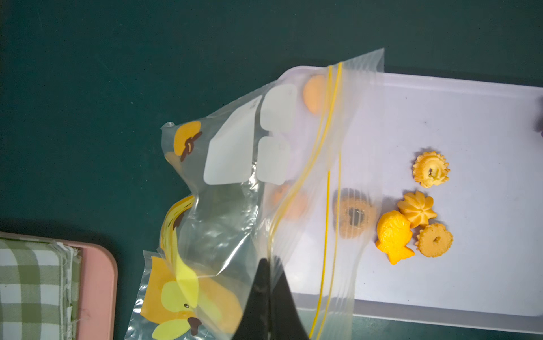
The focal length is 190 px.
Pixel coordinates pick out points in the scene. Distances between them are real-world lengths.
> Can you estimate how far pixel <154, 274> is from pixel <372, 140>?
approx. 308 mm
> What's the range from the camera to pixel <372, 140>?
approx. 226 mm
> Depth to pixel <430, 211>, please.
approx. 221 mm
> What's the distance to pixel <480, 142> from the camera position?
approx. 224 mm
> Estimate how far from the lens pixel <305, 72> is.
approx. 220 mm
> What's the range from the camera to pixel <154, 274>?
approx. 237 mm
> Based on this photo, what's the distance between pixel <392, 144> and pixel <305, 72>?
approx. 130 mm
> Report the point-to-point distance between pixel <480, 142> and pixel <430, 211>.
approx. 97 mm
